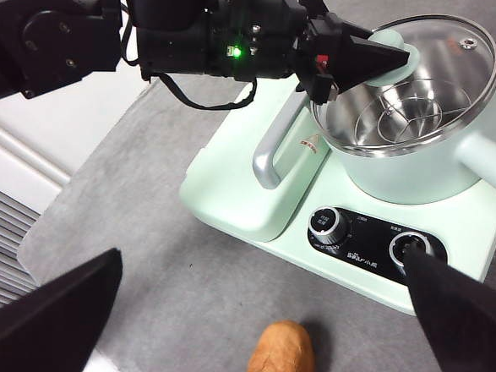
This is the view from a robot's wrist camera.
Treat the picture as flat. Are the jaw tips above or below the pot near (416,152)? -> below
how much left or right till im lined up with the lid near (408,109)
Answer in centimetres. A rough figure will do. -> 14 centimetres right
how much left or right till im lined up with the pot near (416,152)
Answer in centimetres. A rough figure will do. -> 12 centimetres right
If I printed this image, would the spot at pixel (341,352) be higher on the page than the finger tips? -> no
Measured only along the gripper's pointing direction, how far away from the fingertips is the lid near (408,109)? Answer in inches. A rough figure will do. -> 10 inches
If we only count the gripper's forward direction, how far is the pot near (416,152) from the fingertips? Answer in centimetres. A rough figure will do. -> 18 centimetres
